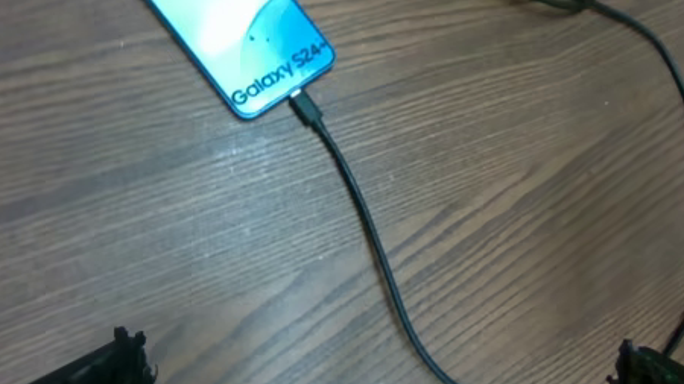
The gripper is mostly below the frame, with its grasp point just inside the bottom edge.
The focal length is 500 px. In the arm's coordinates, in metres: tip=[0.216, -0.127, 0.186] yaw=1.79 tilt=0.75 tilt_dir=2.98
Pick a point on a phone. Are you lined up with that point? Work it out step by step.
Phone: pixel (259, 49)
Spot straight below the gripper: (270, 327)
Offset right in the image ≈ -0.018 m
Offset up in the image ≈ 0.163 m
Image right, in the arm's axes = (cos(yaw), sin(yaw)) = (cos(1.79), sin(1.79)) = (-0.217, 0.976)
Image up, in the arm's axes = (-sin(yaw), cos(yaw)) = (-0.976, -0.217)
Move = offset right * image right + offset up * image up = -0.018 * (-0.217, 0.976) + 0.163 * (-0.976, -0.217) = (-0.155, -0.053) m
Goal = tip + move = (0.216, -0.127) + (-0.155, -0.053) = (0.061, -0.180) m
Length of the move = sqrt((-0.155)^2 + (-0.053)^2) = 0.164 m
Lined up (within 0.02 m)? 0.164 >= 0.02, so no
